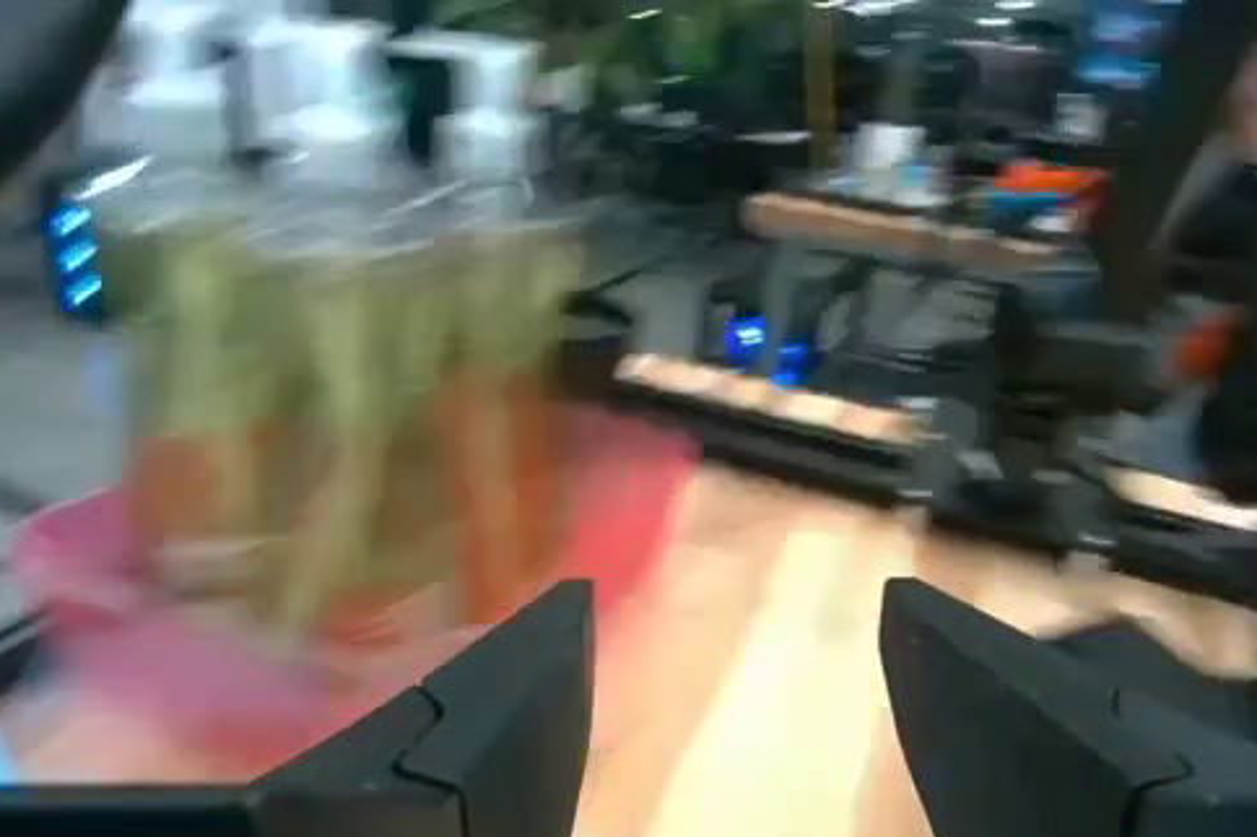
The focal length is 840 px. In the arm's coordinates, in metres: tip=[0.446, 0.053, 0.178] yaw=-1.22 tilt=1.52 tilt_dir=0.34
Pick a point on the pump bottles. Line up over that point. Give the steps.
Pump bottles: at (351, 391)
Spot straight below the gripper: below the image
Gap right in the image ≈ -0.109 m
Gap up in the image ≈ 0.161 m
Image right, in the arm's axes = (cos(yaw), sin(yaw)) = (cos(-1.22), sin(-1.22)) = (0.344, -0.939)
Image up, in the arm's axes = (-sin(yaw), cos(yaw)) = (0.939, 0.344)
Move = gap right × image right + gap up × image up = -0.109 × (0.344, -0.939) + 0.161 × (0.939, 0.344) = (0.114, 0.158) m
Target = tip + move = (0.446, 0.053) + (0.114, 0.158) = (0.560, 0.211) m
Distance to move = √(0.114² + 0.158²) = 0.195 m
Lined up already (within 0.02 m)? 0.195 ≥ 0.02, so no
